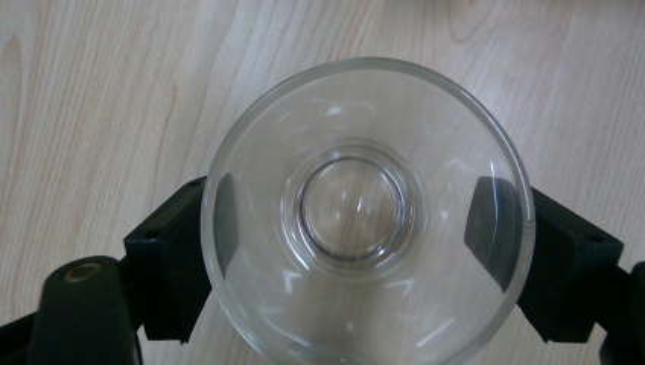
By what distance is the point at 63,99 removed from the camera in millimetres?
172

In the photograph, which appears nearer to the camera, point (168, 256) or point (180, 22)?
point (168, 256)

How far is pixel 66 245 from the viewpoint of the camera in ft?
0.554

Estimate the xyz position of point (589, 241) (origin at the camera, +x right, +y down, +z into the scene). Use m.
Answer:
(0.053, 0.012, 0.065)

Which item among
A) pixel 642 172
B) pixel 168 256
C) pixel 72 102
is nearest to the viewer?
pixel 168 256

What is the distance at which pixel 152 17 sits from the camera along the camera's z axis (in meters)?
0.169

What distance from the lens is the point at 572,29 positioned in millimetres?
151

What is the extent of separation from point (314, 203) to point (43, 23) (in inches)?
6.88

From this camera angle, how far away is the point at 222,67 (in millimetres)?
166

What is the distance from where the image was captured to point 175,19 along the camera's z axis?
0.168m

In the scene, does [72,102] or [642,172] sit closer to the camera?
[642,172]

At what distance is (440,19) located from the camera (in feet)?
0.514

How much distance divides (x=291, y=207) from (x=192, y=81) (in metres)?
0.086

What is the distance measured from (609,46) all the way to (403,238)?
0.130 m

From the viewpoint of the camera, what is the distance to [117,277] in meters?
0.063

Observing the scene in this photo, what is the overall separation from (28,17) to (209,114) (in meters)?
0.114

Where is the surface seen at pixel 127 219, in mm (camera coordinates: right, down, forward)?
(-99, 19, 167)

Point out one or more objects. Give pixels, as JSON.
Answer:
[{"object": "clear glass", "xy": [367, 212]}]
